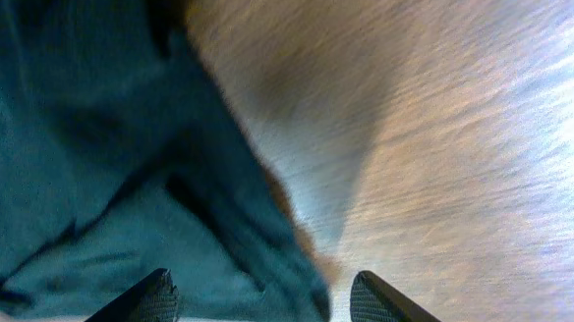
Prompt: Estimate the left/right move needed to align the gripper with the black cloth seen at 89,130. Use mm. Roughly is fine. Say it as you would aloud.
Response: Left sixty-four millimetres.

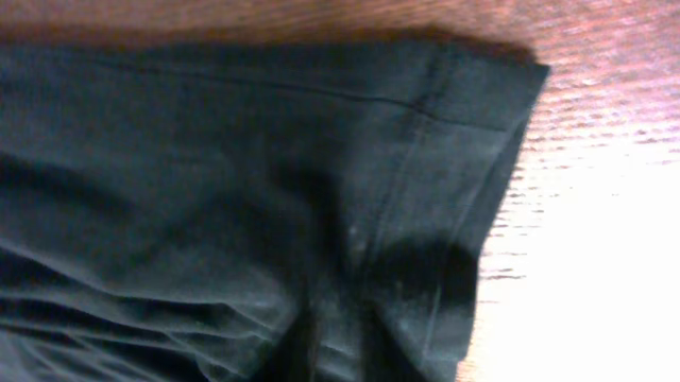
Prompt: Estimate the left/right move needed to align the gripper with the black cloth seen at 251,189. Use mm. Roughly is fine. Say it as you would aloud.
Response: Left twenty-eight millimetres.

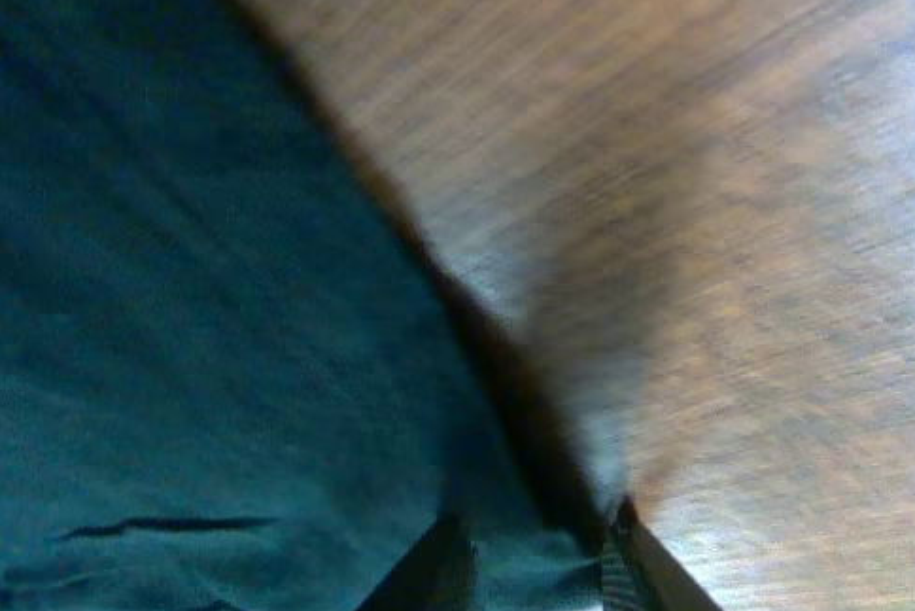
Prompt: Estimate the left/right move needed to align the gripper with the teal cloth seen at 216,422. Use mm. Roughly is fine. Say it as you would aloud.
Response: Left fifty-four millimetres.

